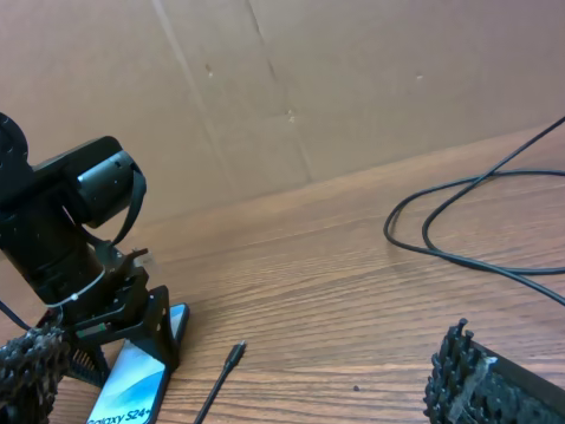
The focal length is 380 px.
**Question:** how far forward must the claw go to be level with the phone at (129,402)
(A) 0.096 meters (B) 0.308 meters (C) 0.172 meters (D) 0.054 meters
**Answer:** (C) 0.172 meters

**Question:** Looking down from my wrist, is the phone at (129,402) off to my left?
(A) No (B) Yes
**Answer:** (B) Yes

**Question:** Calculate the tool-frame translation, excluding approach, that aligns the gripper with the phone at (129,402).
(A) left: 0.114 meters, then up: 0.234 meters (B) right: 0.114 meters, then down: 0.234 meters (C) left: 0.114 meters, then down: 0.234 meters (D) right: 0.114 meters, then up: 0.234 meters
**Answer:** (C) left: 0.114 meters, then down: 0.234 meters

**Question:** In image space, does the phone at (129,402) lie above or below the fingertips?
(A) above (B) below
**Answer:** (B) below

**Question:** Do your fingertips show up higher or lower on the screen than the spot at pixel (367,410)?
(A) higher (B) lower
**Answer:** (A) higher

